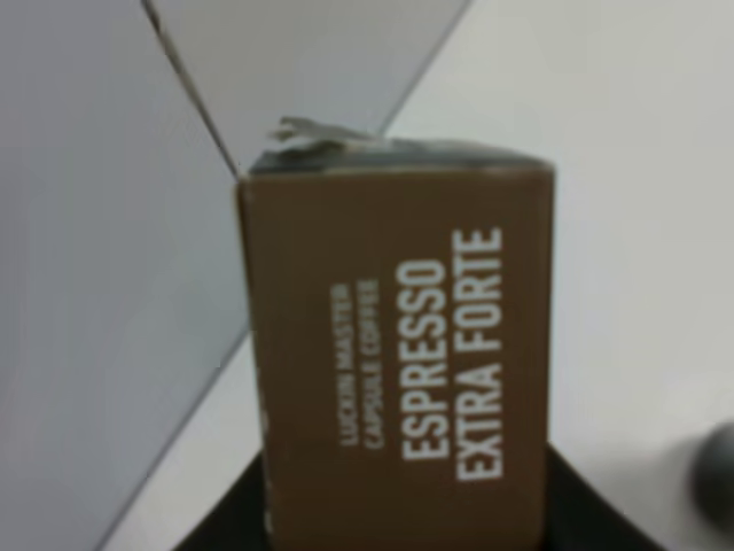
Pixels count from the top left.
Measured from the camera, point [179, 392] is thirty-six centimetres away.
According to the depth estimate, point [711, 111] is forty-three centimetres from the camera.
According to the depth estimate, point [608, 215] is forty-one centimetres from the camera.
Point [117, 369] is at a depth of thirty centimetres.
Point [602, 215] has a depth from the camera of forty-one centimetres.
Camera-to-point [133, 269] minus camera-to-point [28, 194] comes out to six centimetres.
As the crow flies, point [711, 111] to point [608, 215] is ten centimetres.
